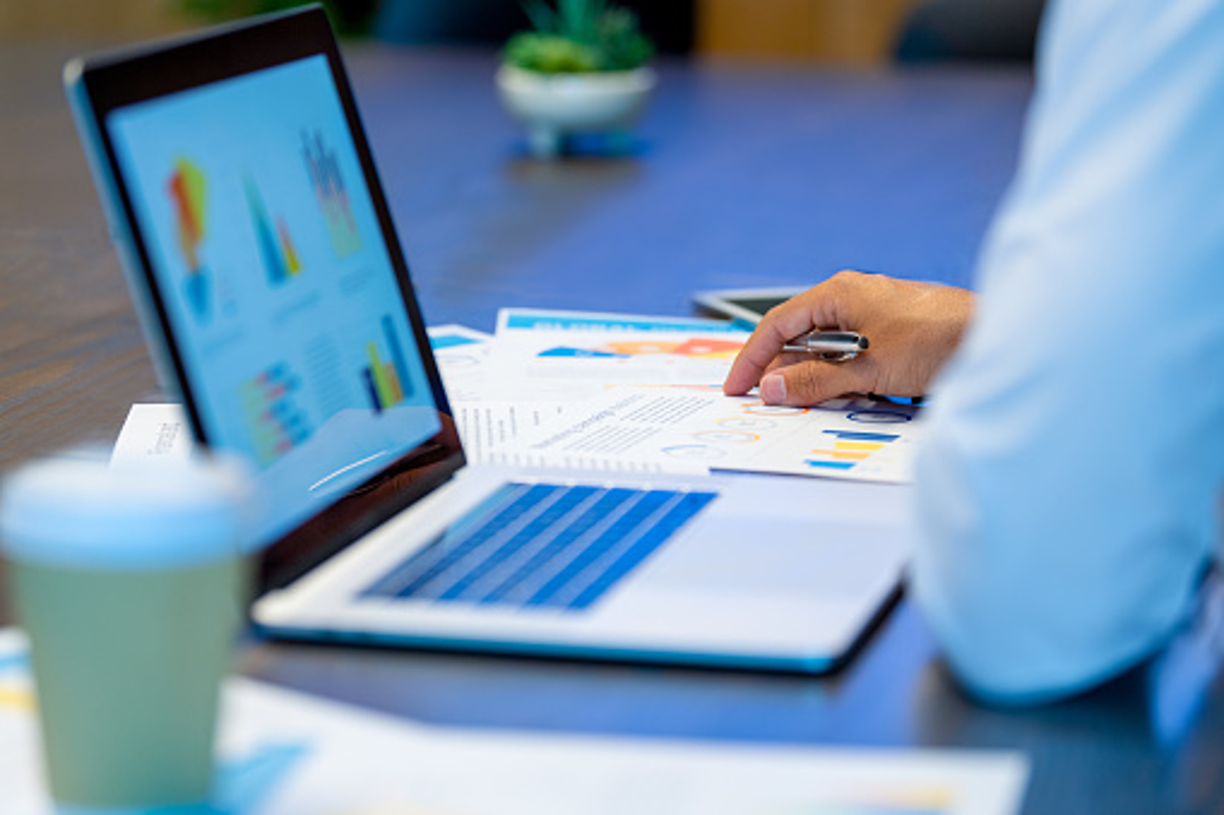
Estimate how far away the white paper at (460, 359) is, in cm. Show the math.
Edges: (460, 326), (460, 401)
Actual span ≈ 4.3 cm
Span in the image = 401 − 326 = 75 px
Focal length ≈ 3470 px
Depth = focal length × actual span / span in the image = 3470 × 4.3 / 75 = 198.9 cm
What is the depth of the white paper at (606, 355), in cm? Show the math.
Edges: (495, 347), (731, 362)
Actual span ≈ 13.8 cm
Span in the image = √((731 − 495)² + (362 − 347)²) = 236 px
Depth = focal length × actual span / span in the image = 3470 × 13.8 / 236 = 202.9 cm
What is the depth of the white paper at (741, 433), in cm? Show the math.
Edges: (527, 433), (912, 455)
Actual span ≈ 20.0 cm
Span in the image = √((912 − 527)² + (455 − 433)²) = 386 px
Depth = focal length × actual span / span in the image = 3470 × 20.0 / 386 = 179.8 cm
